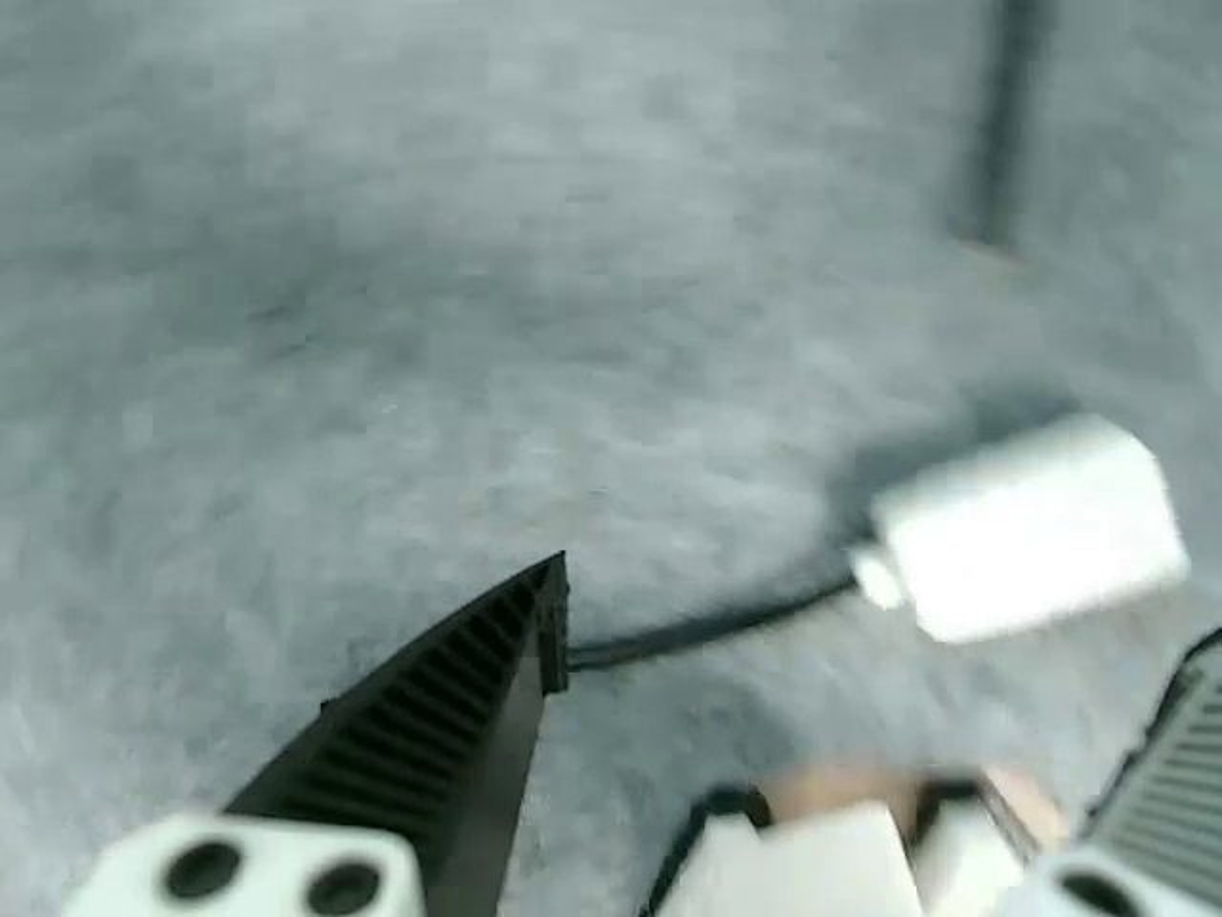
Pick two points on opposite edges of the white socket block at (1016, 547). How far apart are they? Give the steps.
Actual size ≈ 3.6 cm
Opposite edges: (984, 449), (1042, 622)
Size in pixels = √((1042 − 984)² + (622 − 449)²) = 182 px
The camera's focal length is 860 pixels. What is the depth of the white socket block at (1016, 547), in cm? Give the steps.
Depth = focal length × actual size ÷ size in pixels = 860 × 3.6 ÷ 182 = 17.0 cm
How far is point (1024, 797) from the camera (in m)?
0.198
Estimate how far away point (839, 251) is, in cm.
17.6
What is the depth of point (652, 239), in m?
0.180
